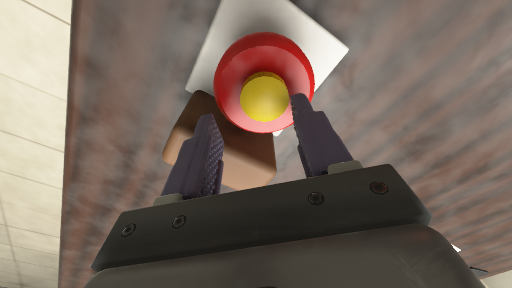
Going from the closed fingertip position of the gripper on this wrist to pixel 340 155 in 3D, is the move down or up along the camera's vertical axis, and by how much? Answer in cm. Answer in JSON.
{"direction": "down", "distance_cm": 2.2}

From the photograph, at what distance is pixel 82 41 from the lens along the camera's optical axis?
0.200 metres

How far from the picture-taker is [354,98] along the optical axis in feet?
0.777

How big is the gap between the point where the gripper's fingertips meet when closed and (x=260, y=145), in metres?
0.052

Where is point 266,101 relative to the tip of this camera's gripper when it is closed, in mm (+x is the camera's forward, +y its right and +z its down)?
(-7, 8, -13)

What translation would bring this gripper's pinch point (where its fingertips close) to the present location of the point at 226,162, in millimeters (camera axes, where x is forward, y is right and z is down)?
(24, -25, 33)

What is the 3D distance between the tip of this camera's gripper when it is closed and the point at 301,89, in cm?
4.3

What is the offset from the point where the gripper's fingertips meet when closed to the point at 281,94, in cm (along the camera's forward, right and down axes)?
(-0.9, 1.9, -1.7)

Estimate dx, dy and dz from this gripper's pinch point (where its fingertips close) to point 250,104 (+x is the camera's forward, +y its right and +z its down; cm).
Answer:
(-0.5, -0.3, -1.1)

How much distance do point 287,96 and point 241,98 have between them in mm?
33

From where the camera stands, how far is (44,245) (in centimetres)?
196.5

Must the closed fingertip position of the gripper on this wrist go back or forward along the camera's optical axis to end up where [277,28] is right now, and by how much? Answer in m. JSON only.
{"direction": "forward", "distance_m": 0.028}

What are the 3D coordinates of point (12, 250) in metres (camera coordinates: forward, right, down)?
(2.027, -2.414, 1.056)

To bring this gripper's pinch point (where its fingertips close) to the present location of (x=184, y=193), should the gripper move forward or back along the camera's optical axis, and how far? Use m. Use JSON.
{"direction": "back", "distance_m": 0.063}

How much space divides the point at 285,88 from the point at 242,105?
0.109 feet

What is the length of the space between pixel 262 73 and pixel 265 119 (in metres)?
0.034

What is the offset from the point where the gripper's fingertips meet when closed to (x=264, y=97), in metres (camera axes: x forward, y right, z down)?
(-0.009, 0.007, -0.015)

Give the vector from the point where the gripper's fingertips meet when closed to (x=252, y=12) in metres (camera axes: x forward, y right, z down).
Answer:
(0.020, -0.002, -0.094)

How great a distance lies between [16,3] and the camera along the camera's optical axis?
79.3 cm

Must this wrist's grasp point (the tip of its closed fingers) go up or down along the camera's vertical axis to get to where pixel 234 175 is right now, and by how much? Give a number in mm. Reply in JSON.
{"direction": "down", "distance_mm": 46}
